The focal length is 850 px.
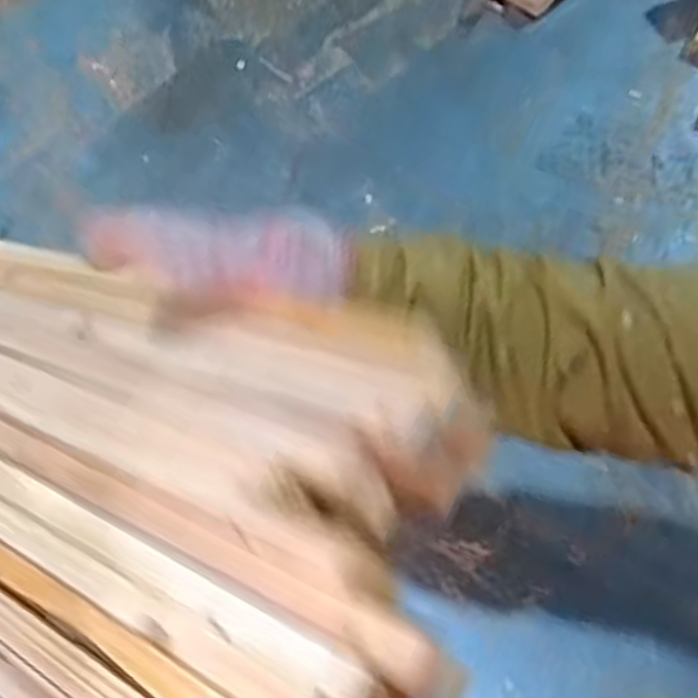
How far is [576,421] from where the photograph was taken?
365 millimetres

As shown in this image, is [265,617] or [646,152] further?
[646,152]

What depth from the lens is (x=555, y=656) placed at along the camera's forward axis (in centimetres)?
56.0

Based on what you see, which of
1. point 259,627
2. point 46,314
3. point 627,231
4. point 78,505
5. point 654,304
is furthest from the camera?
point 627,231

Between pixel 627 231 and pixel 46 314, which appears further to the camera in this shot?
pixel 627 231

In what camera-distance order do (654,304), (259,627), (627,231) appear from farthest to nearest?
(627,231), (654,304), (259,627)

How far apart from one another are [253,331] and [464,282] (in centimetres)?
9.1

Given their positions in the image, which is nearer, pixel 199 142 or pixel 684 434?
pixel 684 434

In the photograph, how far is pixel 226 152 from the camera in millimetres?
709

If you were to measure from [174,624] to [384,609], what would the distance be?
0.074 meters

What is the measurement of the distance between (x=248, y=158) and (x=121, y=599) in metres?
0.487

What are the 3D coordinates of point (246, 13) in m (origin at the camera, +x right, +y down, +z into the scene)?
(-0.095, -0.302, 0.775)

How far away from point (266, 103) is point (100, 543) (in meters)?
0.513

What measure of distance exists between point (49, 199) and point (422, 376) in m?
0.489

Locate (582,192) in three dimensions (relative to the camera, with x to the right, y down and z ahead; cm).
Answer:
(17.9, -12.3, 71.1)

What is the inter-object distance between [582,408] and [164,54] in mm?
547

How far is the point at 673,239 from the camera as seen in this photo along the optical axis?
70.1 centimetres

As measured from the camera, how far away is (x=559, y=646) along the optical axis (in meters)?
0.563

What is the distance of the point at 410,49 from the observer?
779 millimetres

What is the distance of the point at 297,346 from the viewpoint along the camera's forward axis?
0.307 meters

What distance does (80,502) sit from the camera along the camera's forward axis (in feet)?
1.049

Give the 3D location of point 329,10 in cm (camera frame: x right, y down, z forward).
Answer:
(-2.2, -30.8, 79.5)

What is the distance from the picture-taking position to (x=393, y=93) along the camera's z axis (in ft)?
2.448
